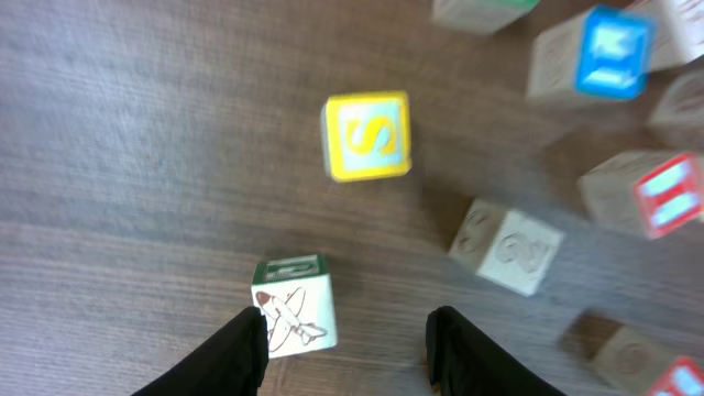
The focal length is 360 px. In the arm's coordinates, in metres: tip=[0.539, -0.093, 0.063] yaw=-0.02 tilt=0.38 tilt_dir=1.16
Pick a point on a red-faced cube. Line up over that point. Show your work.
Red-faced cube: pixel (641, 188)
Going straight down, the gripper lands at: (332, 273)
Error right in the image ≈ 0.131 m
Error up in the image ≈ 0.034 m
Image right, in the arm's axes = (cos(yaw), sin(yaw)) = (cos(-0.02), sin(-0.02)) = (1.000, -0.020)
Image up, in the arm's axes = (-sin(yaw), cos(yaw)) = (0.020, 1.000)
Move = error right · image right + error up · image up = 0.131 · (1.000, -0.020) + 0.034 · (0.020, 1.000) = (0.132, 0.031) m
Goal = tip + move = (0.539, -0.093) + (0.132, 0.031) = (0.671, -0.062) m
Length of the move = √(0.132² + 0.031²) = 0.136 m
Lined up before the move (within 0.02 m)? 0.136 ≥ 0.02, so no
